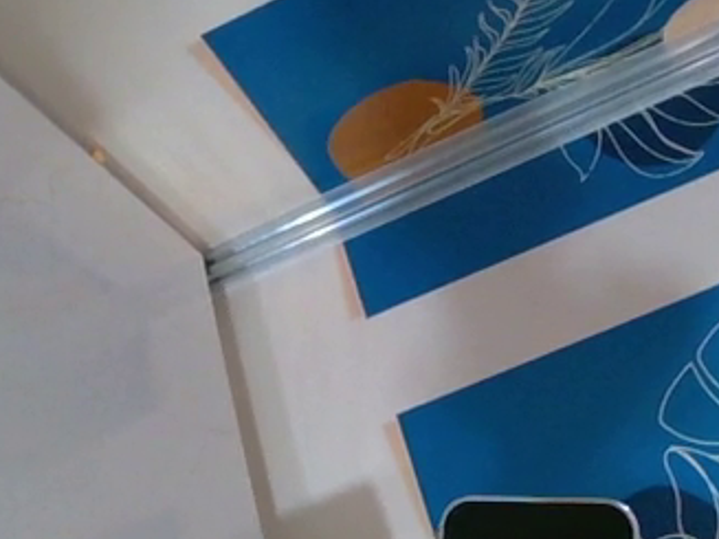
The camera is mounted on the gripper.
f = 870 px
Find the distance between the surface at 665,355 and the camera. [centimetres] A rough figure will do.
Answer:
77 centimetres
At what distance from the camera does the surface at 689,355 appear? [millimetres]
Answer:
766 millimetres
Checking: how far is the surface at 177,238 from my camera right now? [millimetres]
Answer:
851 millimetres
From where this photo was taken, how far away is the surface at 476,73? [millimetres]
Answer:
848 millimetres
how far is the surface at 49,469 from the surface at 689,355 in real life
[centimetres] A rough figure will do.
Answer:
55 centimetres
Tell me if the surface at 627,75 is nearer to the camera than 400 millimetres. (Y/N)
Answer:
N
